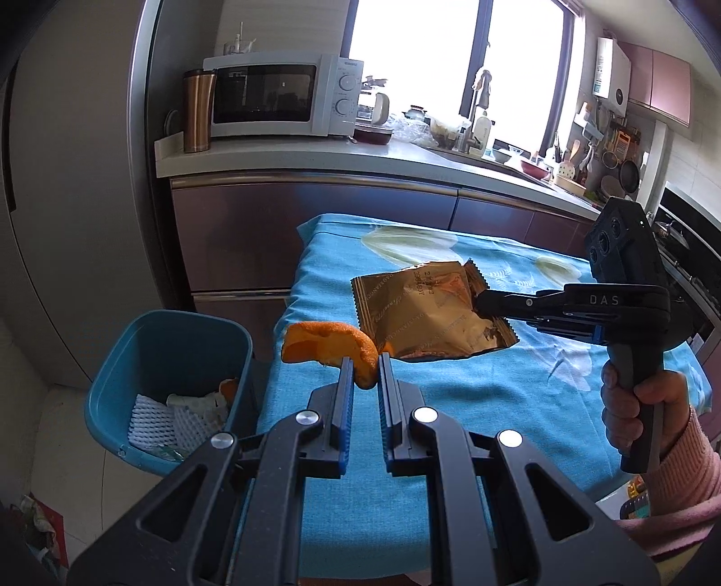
Query: Pixel 394,255 is how far from the camera?
Result: Approx. 38.2 centimeters
Query: What distance separates pixel 521,145 from the camera?
Result: Approx. 135.6 centimeters
Query: Depth reading at pixel 442,452?
Result: Approx. 6.3 centimeters
Query: what's the real distance pixel 498,212 to pixel 327,467
Result: Approx. 85.7 centimeters
Query: Would you say pixel 463,370 is behind pixel 327,467, depth-wise, from the camera's view? Return a boolean.
Result: True
